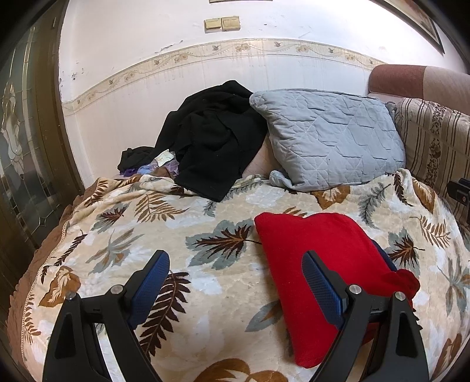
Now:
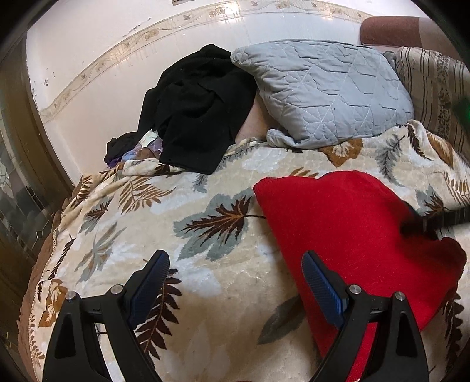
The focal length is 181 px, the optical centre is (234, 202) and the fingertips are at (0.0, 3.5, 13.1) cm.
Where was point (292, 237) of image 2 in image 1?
[280, 260]
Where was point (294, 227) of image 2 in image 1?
[282, 253]
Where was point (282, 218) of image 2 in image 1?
[274, 245]
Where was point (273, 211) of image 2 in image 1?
[267, 239]
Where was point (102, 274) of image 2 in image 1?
[122, 269]
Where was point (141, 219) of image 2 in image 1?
[157, 229]
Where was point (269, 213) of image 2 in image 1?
[265, 241]
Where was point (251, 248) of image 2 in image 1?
[247, 264]
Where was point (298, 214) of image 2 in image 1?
[284, 243]
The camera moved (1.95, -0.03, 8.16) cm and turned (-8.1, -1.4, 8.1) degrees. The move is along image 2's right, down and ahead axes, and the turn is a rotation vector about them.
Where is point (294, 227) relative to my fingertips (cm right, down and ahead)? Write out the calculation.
Same point in image 1: (282, 253)
Lens distortion: small
Corrected for the turn = (282, 253) rotated by (8.1, 1.4, -8.1) degrees = (290, 219)
Disparity in y = 219 − 227 = -8 px, too small to triangulate
Estimated depth ≈ 17.7 cm
Right of the camera ≈ 6.2 cm
Down from the camera ≈ 2.6 cm
From the fingertips = (right, down, depth) − fingertips = (6.2, 2.6, 17.7) − (0.0, 3.5, 13.1) = (6.2, -0.9, 4.6) cm
Is that point where the fingertips would close? no
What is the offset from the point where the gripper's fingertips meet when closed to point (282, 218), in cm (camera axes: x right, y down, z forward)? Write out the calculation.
Same point in image 1: (274, 245)
Lens distortion: small
Corrected for the turn = (274, 245) rotated by (8.1, 1.4, -8.1) degrees = (282, 213)
Disparity in y = 213 − 218 = -5 px, too small to triangulate
Estimated depth ≈ 19.6 cm
Right of the camera = (x − centre x) × depth ÷ focal length = (282 − 234) × 19.6 ÷ 181 = 5.2 cm
Down from the camera = (y − centre y) × depth ÷ focal length = (218 − 202) × 19.6 ÷ 181 = 1.7 cm
From the fingertips = (right, down, depth) − fingertips = (5.2, 1.7, 19.6) − (0.0, 3.5, 13.1) = (5.2, -1.8, 6.5) cm
Is that point where the fingertips would close? no
